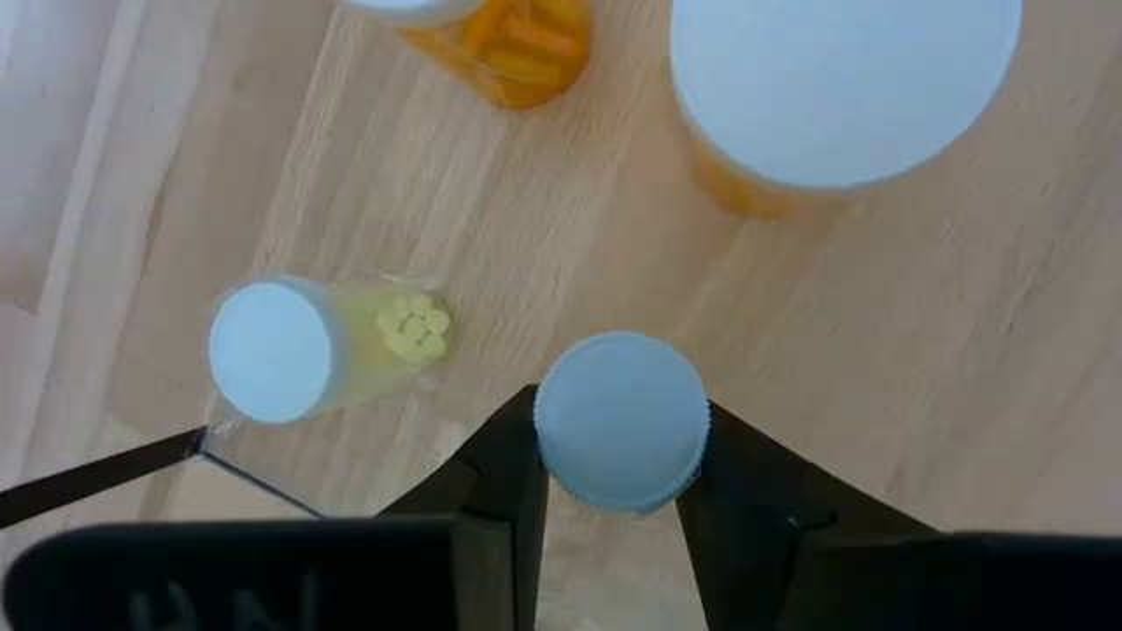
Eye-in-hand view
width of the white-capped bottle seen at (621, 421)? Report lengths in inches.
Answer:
1.0 inches.
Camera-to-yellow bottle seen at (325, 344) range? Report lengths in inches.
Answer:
4.0 inches.
